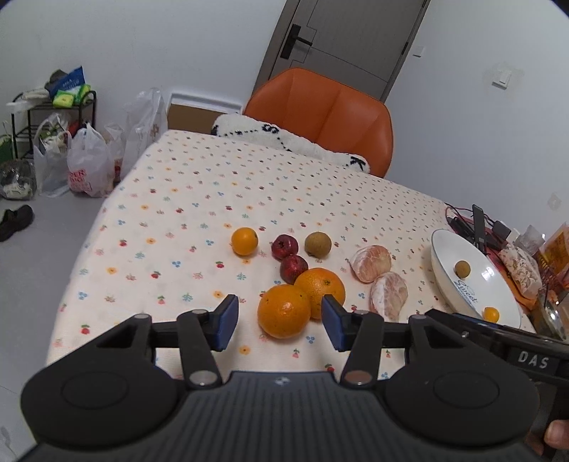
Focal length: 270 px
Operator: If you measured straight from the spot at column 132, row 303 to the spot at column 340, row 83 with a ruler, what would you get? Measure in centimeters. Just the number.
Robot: 90.2
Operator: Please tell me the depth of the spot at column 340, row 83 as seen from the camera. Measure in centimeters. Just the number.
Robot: 78.4
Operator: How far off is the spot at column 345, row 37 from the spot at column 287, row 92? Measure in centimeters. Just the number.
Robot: 101.8
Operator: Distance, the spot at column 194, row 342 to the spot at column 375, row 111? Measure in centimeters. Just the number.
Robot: 86.0
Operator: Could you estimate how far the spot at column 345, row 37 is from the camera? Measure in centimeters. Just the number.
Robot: 127.0
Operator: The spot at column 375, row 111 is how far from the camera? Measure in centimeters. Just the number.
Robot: 74.2
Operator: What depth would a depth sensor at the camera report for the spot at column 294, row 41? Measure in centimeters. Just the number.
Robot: 125.7
